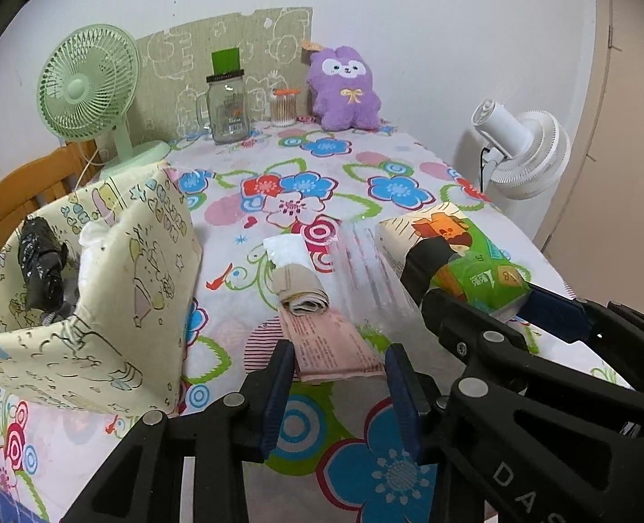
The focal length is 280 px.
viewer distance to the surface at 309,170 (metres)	0.364
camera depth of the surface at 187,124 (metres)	0.549
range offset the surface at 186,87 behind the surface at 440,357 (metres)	0.323
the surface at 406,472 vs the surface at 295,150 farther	surface at 295,150
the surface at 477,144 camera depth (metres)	0.739
